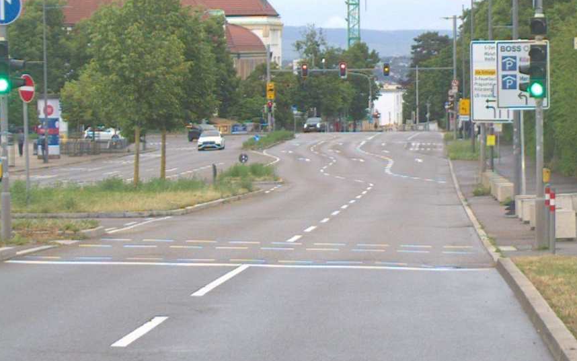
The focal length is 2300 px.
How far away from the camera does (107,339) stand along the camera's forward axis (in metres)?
17.4

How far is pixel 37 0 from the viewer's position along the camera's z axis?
35.2 meters

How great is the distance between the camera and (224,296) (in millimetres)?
22509

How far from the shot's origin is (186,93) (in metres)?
68.4

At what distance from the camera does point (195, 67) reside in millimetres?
66785

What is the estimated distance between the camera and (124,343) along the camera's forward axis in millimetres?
17076
